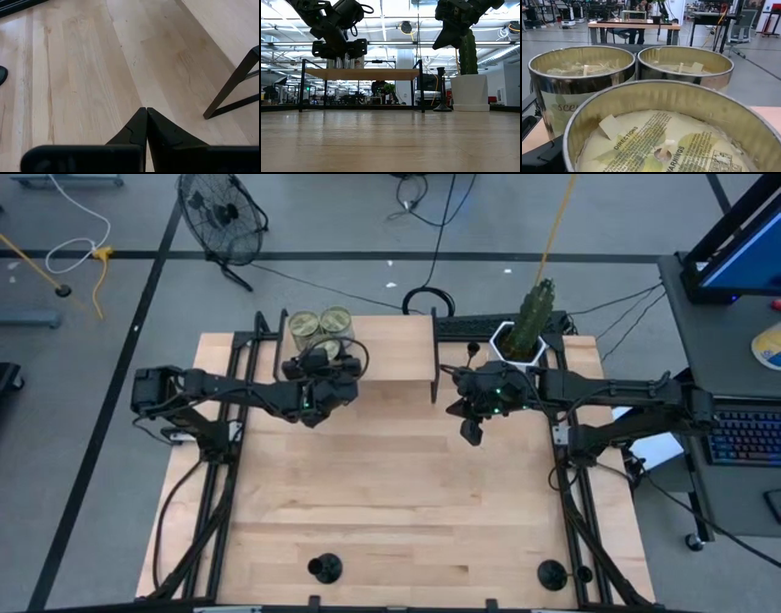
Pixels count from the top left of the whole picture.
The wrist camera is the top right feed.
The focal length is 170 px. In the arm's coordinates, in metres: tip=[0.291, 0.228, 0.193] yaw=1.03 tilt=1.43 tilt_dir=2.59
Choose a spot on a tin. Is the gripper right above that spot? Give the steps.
Tin: pixel (680, 150)
Spot straight below the gripper: (654, 123)
Gap right in the picture ≈ 0.009 m
Gap up in the picture ≈ -0.028 m
Picture right, in the arm's axes = (cos(yaw), sin(yaw)) = (cos(1.03), sin(1.03)) = (0.515, 0.857)
Picture up, in the arm's axes = (-sin(yaw), cos(yaw)) = (-0.857, 0.515)
Move = gap right * picture right + gap up * picture up = 0.009 * (0.515, 0.857) + (-0.028) * (-0.857, 0.515) = (0.029, -0.007) m
Goal = tip + move = (0.291, 0.228) + (0.029, -0.007) = (0.320, 0.221) m
Distance to move = sqrt(0.029^2 + (-0.007)^2) = 0.030 m
Lined up (within 0.02 m)? 0.030 >= 0.02, so no
